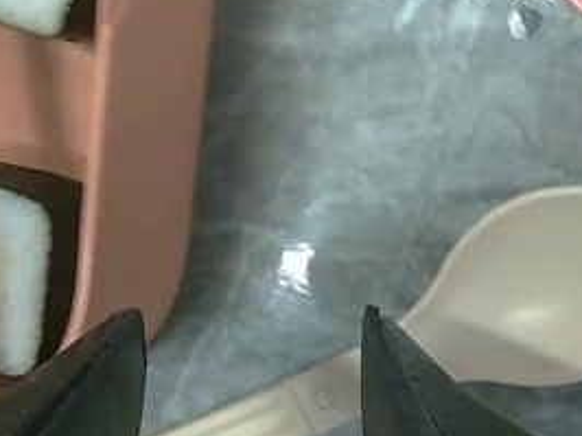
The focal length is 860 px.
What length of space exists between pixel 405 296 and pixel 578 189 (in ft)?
0.137

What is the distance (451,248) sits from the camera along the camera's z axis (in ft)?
0.554

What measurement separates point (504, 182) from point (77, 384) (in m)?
0.091

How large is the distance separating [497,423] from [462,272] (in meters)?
0.066

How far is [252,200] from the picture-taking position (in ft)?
0.608

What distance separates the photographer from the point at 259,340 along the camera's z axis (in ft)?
0.618

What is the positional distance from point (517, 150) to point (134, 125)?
0.071 meters

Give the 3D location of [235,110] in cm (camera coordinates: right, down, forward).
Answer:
(-1.2, -2.3, 18.5)

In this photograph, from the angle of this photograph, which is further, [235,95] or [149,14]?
[235,95]

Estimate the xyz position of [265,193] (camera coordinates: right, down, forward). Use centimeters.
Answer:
(-0.5, -0.5, 18.4)

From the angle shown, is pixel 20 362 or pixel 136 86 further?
pixel 20 362

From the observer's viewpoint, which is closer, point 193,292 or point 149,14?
point 149,14

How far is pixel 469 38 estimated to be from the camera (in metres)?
0.163

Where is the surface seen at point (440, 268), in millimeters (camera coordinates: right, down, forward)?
(28, 9, 163)

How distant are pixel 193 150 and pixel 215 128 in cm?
1.1

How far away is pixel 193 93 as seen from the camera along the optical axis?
17.4 centimetres

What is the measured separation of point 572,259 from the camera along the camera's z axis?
0.154 metres

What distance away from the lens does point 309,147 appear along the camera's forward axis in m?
0.179

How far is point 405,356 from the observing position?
0.400ft

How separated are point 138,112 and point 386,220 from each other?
0.175ft

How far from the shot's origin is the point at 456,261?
0.160 meters
